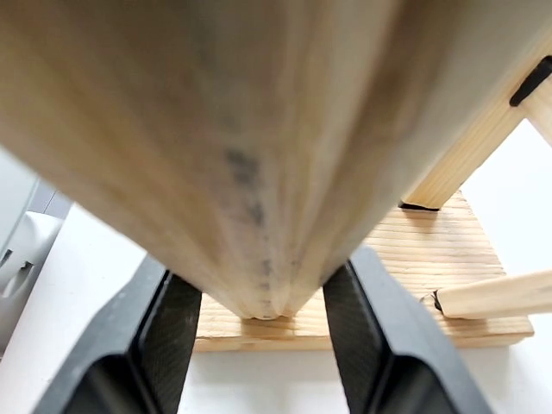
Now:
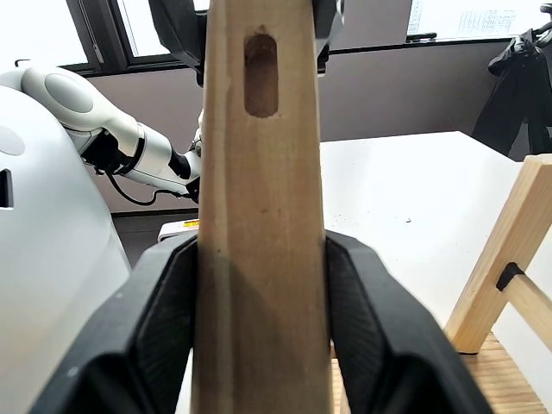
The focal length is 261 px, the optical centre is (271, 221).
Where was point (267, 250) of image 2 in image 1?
moved
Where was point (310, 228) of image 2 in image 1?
moved
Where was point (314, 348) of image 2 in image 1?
moved
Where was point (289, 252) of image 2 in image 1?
moved
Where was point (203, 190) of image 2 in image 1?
moved
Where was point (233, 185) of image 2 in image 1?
moved
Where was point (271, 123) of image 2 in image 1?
moved
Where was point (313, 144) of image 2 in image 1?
moved
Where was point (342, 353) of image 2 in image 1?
on the gripper
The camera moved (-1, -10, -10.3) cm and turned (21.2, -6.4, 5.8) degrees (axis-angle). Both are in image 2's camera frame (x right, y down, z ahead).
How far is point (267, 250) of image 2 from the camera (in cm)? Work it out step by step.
In image 1: it moved, so can't triangulate
Depth ≈ 8.2 cm
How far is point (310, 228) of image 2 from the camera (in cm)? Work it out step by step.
In image 1: it moved, so can't triangulate
Depth ≈ 8.4 cm
